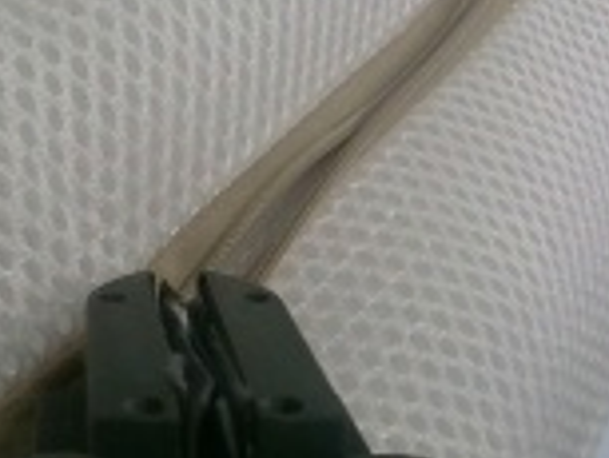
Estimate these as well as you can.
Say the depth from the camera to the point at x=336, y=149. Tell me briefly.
Maybe 5.8 in.
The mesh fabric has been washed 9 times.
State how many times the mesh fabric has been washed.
9 times
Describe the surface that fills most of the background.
It is a pale, whitish-grey mesh fabric.
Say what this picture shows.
A dark two-fingered gripper is at a beige strip or seam that runs diagonally across pale mesh fabric.
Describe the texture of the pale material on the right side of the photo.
It has a repeating honeycomb-like pattern of small holes or dimples.
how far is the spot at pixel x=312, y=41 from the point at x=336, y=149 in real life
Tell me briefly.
Best guess: 0.7 in.
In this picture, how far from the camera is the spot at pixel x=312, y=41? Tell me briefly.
Around 5.8 in.
